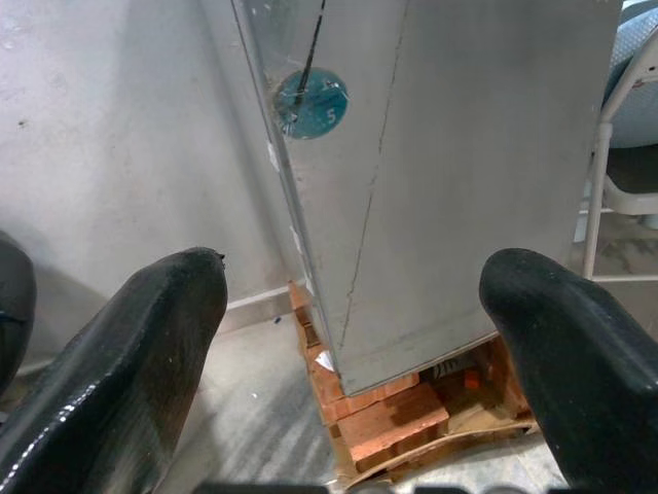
How far is the spot at pixel (416, 30) located from the spot at pixel (406, 456)?
A. 16 in
B. 27 in
B. 27 in
Is the spot at pixel (243, 34) in excess of 7.4 in from the lens?
A. No
B. Yes
B. Yes
Could you figure out which of the spot at pixel (531, 302) and the spot at pixel (416, 30) is farther away?
A. the spot at pixel (531, 302)
B. the spot at pixel (416, 30)
B. the spot at pixel (416, 30)
need distance the spot at pixel (202, 270) to the spot at pixel (236, 431)
A. 127 in
B. 69 in
C. 38 in
D. 20 in
C. 38 in
